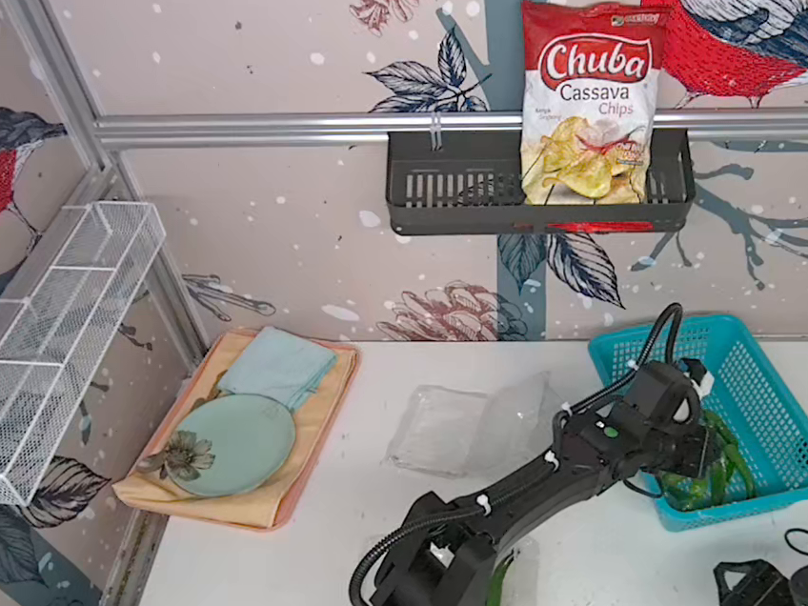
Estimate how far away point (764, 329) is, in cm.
125.3
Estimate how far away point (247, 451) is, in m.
1.070
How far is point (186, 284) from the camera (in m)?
1.164
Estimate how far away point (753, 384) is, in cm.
107.7
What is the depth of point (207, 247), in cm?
111.3
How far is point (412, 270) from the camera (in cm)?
115.4
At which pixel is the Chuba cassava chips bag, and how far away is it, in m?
(588, 134), 0.874 m
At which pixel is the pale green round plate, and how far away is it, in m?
(251, 438), 1.086 m
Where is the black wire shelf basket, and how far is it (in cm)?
(435, 188), 94.9 cm
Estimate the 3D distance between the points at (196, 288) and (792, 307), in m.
1.029
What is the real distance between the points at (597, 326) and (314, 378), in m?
0.506
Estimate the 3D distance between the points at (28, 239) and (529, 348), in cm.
76.1
